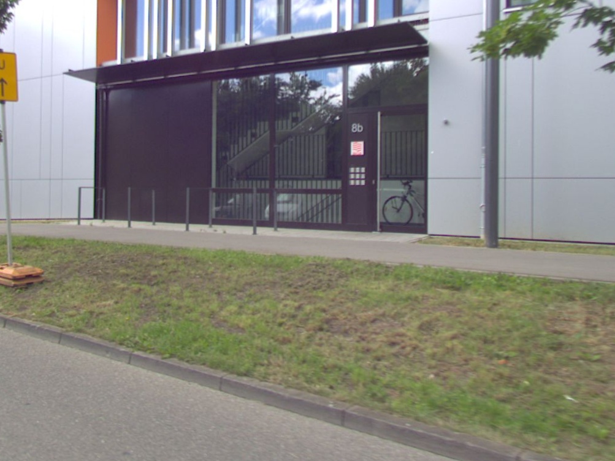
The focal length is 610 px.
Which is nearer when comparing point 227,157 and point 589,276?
point 589,276

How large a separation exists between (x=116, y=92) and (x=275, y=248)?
870 centimetres

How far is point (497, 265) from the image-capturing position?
7.11 meters

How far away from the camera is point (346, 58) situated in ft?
39.8

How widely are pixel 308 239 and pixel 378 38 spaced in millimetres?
4239

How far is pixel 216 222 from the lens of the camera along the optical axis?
1332cm

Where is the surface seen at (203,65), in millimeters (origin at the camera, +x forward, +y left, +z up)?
(13404, 2332, 3599)

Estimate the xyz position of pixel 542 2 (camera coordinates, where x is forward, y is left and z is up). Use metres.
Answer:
(5.37, -1.97, 1.89)

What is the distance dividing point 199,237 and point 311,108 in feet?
18.2

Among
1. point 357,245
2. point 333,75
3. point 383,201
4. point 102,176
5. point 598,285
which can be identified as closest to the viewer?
point 598,285

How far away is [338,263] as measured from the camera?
733 cm

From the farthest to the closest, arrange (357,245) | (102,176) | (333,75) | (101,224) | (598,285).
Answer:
(102,176), (333,75), (101,224), (357,245), (598,285)

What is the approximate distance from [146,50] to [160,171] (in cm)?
291

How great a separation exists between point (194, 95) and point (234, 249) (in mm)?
6450

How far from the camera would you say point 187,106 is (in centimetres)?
1389

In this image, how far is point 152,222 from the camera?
44.0 feet

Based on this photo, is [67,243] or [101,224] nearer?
[67,243]

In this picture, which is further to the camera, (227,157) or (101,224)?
(227,157)

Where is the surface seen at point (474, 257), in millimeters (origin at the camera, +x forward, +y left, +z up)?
(7634, -1939, -287)

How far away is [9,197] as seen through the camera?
16730 mm

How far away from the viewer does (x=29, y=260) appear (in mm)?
8109

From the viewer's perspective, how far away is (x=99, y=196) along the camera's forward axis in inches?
597

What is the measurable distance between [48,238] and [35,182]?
714 cm
